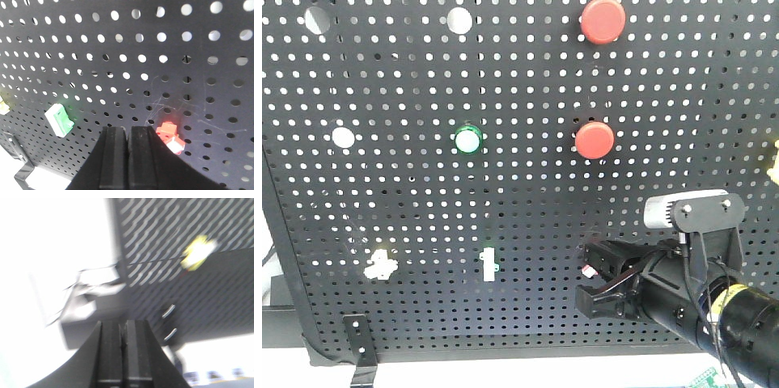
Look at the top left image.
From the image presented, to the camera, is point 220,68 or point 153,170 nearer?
point 153,170

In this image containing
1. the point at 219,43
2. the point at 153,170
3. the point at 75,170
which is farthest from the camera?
the point at 75,170

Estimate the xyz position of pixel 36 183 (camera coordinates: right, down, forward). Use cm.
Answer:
(-17.9, 18.9, 38.9)

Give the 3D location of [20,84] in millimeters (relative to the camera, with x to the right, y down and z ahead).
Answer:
(-131, -4, 242)

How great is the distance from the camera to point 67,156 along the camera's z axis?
31.5cm

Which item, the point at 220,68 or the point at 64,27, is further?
the point at 64,27

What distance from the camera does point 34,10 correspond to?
0.165 m

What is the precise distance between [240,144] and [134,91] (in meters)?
0.099

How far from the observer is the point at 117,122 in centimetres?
20.9

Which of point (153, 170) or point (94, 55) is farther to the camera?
point (94, 55)

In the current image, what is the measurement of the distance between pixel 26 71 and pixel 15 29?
0.050 meters

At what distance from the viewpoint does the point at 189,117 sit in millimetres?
170

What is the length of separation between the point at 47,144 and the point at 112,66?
0.731ft

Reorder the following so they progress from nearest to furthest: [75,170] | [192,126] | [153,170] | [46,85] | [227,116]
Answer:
1. [153,170]
2. [227,116]
3. [192,126]
4. [46,85]
5. [75,170]

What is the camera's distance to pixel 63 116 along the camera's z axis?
22.9cm

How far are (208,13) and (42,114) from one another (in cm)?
23.1

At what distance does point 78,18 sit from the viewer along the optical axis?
0.152 meters

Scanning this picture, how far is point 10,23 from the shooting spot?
7.35 inches

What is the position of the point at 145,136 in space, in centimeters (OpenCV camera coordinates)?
(1.0, 2.5, 10.3)

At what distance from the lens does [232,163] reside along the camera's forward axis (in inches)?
7.01

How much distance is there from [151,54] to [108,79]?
50mm

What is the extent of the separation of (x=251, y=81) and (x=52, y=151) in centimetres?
30.8

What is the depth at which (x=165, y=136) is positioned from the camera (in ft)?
0.593
